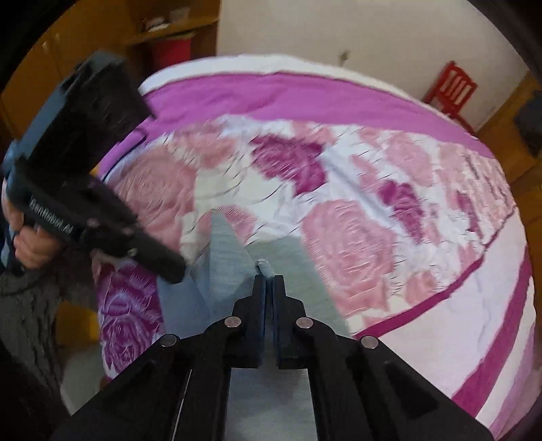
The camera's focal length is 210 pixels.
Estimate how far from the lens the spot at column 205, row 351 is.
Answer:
Looks like 62 mm.
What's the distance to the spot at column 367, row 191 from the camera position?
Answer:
The depth is 245 mm.
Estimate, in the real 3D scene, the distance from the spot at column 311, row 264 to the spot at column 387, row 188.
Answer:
Roughly 162 mm in a straight line.
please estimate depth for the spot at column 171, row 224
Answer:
Close to 190 mm.
